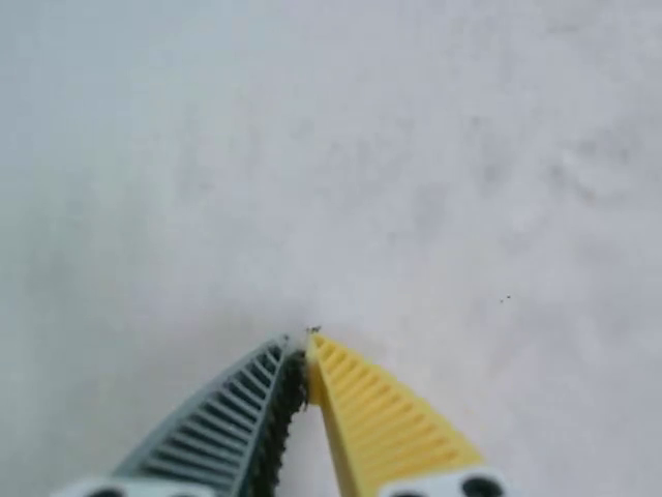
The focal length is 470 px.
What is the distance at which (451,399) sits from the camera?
0.458 ft

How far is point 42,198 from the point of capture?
181mm

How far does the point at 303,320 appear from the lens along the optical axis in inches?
6.01

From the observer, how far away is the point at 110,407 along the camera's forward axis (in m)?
0.153

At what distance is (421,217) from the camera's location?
0.518 ft

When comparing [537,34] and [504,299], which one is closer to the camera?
[504,299]

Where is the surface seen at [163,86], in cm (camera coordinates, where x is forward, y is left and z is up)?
(18.9, 6.8, 6.6)

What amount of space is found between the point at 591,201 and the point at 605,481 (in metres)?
0.083

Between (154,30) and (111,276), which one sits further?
(154,30)

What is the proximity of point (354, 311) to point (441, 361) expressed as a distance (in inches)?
1.22

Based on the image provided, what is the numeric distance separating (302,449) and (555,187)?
4.57 inches

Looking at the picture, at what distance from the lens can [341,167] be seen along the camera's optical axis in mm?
167

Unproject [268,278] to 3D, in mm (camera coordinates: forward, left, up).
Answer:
(159, 22, -9)

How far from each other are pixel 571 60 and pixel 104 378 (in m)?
0.196

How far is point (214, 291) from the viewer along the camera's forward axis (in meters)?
0.160

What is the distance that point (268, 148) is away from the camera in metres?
0.174

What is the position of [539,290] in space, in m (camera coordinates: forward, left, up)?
(0.146, -0.064, -0.012)

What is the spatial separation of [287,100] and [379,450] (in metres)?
0.135

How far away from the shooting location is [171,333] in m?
0.157

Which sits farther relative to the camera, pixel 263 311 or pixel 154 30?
pixel 154 30

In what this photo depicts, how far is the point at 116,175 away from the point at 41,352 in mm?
69
